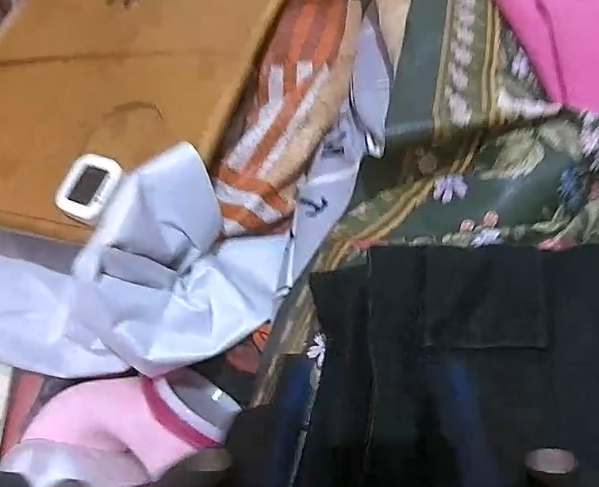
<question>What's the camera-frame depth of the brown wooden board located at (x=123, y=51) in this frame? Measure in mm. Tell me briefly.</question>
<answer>It's 375mm away.</answer>
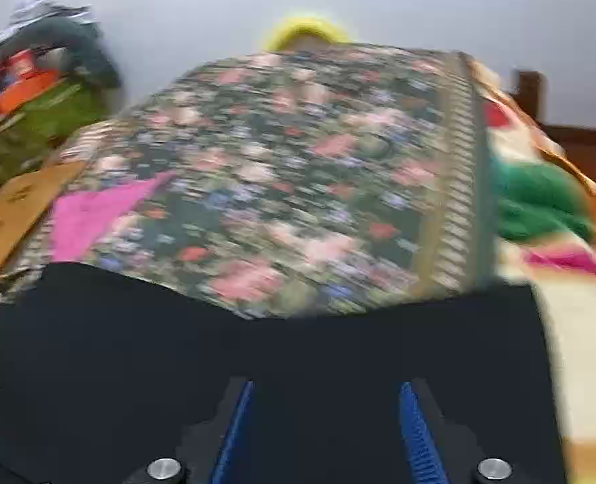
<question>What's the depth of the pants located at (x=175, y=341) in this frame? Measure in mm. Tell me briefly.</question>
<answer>It's 282mm away.</answer>
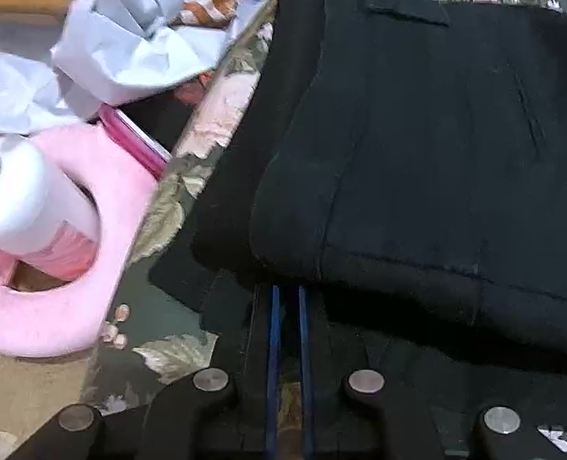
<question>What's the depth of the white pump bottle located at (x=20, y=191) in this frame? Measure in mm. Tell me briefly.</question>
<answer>It's 220mm away.</answer>
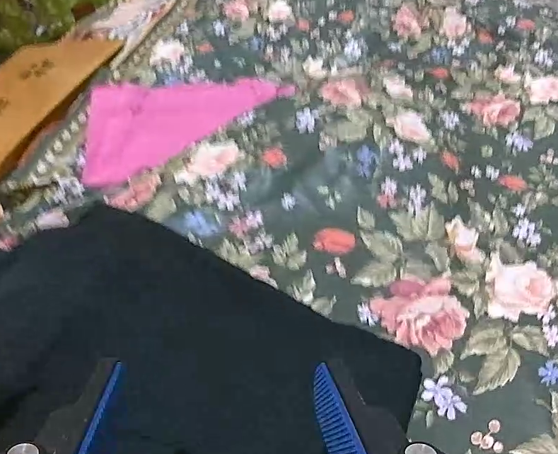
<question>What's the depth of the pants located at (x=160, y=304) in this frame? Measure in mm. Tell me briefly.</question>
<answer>It's 229mm away.</answer>
